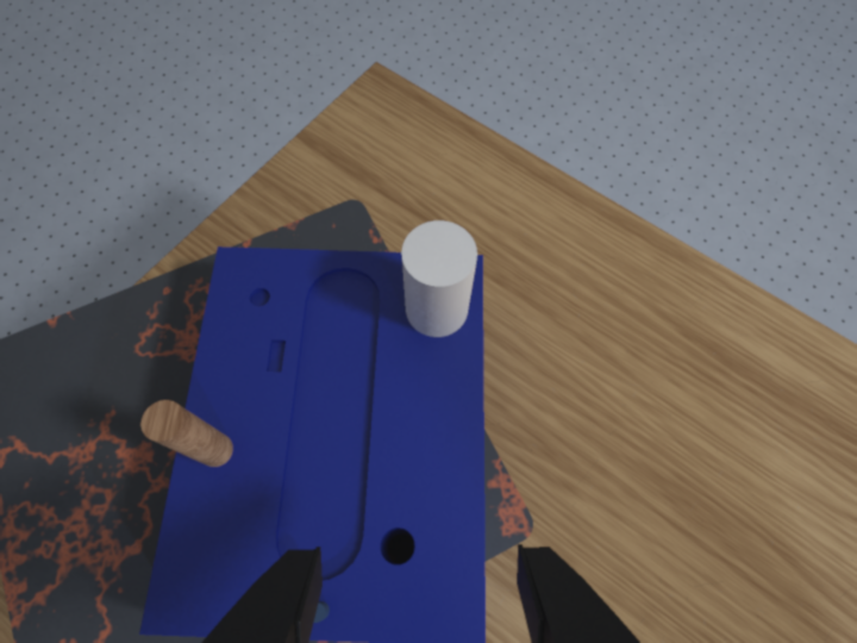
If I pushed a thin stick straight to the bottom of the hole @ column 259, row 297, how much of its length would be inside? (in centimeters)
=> 0.5 centimeters
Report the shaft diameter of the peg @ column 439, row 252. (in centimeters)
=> 3.8 centimeters
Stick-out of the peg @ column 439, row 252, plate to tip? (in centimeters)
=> 6.7 centimeters
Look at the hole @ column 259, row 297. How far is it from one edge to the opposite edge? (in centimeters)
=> 1.2 centimeters
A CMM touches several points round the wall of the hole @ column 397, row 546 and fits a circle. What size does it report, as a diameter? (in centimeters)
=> 1.8 centimeters
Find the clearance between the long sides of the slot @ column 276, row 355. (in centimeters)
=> 0.9 centimeters
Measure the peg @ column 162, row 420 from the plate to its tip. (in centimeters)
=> 7.0 centimeters
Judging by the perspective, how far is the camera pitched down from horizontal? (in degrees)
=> 67 degrees
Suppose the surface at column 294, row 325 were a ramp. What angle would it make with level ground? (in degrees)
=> 0 degrees
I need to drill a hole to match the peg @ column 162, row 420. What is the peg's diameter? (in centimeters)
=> 1.8 centimeters
